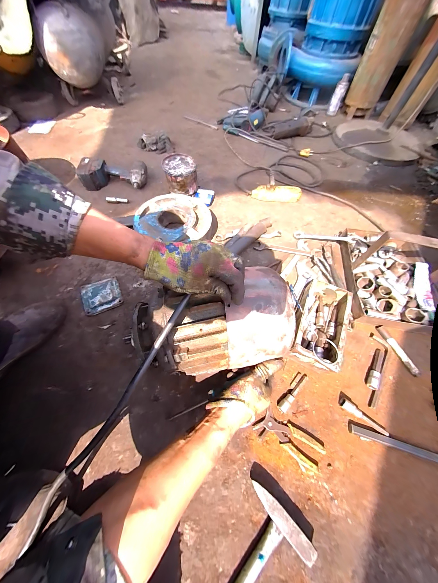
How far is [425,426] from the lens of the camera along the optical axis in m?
0.427

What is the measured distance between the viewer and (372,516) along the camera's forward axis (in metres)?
0.359

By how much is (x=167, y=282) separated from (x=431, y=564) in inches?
25.27

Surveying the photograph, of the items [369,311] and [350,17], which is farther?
[350,17]

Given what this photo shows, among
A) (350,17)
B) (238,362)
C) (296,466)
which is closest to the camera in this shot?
(238,362)

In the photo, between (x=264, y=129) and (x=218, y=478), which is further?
(x=264, y=129)

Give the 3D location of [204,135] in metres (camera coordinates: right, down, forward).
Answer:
(-0.078, -0.845, 1.065)

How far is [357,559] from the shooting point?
1.098ft

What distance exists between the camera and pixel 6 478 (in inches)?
13.41

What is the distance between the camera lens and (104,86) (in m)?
1.147

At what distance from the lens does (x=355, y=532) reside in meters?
0.350

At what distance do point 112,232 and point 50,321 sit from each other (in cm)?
38.0

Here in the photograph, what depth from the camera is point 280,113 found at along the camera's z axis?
4.006 feet

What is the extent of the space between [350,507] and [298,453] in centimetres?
11.4

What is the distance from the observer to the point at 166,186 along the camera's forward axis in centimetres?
83.1

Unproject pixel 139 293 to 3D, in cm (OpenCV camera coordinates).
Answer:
(-22.7, 0.6, 56.1)

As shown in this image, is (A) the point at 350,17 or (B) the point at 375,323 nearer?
(B) the point at 375,323

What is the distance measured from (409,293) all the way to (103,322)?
826mm

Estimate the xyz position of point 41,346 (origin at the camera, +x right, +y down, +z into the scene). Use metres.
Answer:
(-0.428, 0.133, 0.474)

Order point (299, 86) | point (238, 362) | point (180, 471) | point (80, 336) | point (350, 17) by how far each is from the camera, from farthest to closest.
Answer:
point (299, 86), point (350, 17), point (80, 336), point (238, 362), point (180, 471)

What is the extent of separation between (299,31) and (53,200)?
74.74 inches

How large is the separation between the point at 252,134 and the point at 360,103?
0.687m

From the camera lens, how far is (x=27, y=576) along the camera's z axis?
18.3cm
